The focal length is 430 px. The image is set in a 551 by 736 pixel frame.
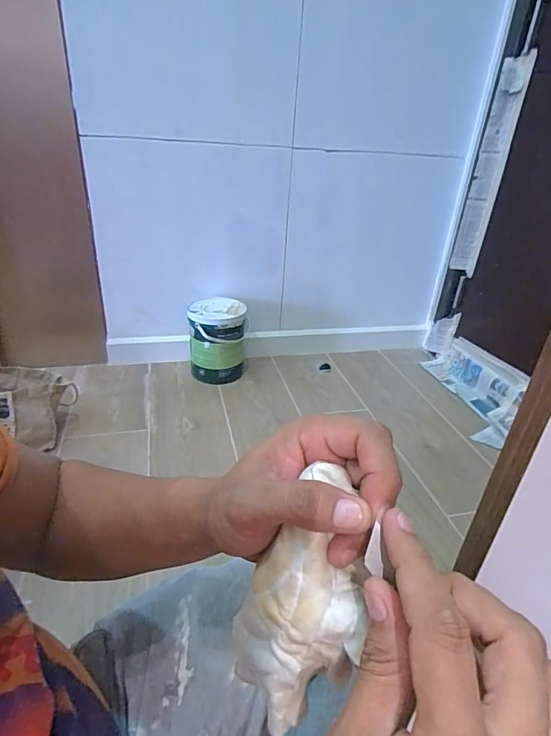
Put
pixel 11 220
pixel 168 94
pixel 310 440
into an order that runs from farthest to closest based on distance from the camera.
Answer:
pixel 11 220 → pixel 168 94 → pixel 310 440

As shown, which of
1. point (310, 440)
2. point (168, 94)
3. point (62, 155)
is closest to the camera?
point (310, 440)

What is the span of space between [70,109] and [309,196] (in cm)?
73.0

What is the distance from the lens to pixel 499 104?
46.44 inches

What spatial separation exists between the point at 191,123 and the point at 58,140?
1.413ft

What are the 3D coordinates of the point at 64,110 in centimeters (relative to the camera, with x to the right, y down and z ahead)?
(-59.6, -72.9, 122.1)

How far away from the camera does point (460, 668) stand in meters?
0.15

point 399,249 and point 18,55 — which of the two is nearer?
point 18,55

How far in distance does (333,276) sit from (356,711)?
1470mm

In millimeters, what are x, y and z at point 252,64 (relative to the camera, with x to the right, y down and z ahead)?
(-52, -695, 987)

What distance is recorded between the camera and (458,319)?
1.46m

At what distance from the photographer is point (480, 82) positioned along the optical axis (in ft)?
4.33

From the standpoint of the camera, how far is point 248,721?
38.1cm

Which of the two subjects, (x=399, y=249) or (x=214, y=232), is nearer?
(x=214, y=232)

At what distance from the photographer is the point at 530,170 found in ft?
3.83

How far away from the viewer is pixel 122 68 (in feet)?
3.70

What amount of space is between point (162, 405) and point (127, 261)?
20.01 inches

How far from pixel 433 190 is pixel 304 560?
59.03 inches

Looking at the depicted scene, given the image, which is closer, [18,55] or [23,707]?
[23,707]

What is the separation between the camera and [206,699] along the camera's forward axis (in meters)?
0.39

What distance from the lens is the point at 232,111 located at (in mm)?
1125

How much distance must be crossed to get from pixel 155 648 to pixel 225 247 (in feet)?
3.84

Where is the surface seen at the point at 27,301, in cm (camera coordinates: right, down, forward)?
(-95.1, -25.5, 165.1)
